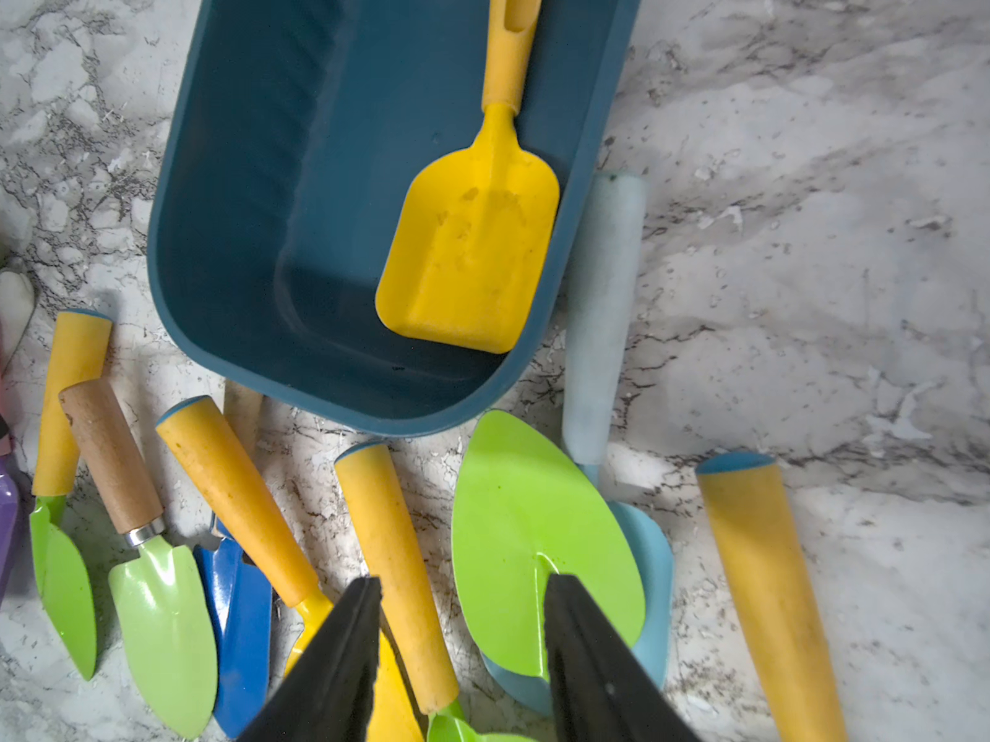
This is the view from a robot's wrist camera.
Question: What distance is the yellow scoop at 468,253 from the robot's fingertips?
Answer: The straight-line distance between the gripper tips and the yellow scoop at 468,253 is 13 centimetres.

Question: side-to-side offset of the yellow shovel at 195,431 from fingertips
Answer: With respect to the gripper tips, the lateral displacement of the yellow shovel at 195,431 is 12 centimetres left.

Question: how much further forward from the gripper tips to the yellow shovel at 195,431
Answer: The axial distance from the jaws to the yellow shovel at 195,431 is 9 centimetres.

